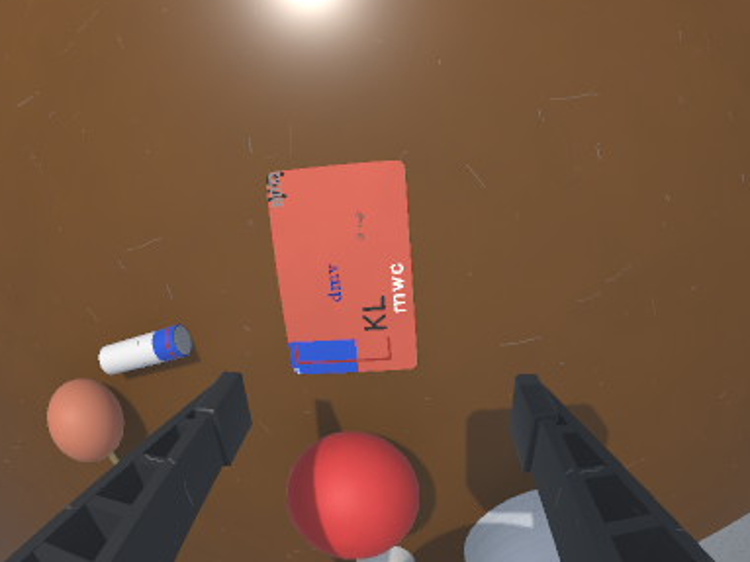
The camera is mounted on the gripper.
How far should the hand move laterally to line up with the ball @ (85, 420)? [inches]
Left: 5.5 inches
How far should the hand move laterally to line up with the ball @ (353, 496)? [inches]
Left: 0.4 inches
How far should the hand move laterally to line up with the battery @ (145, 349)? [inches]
Left: 4.2 inches
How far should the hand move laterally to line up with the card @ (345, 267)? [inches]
Left: 0.6 inches
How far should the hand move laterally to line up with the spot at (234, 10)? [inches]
Left: 2.4 inches
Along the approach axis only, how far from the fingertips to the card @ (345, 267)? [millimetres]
Around 58 millimetres
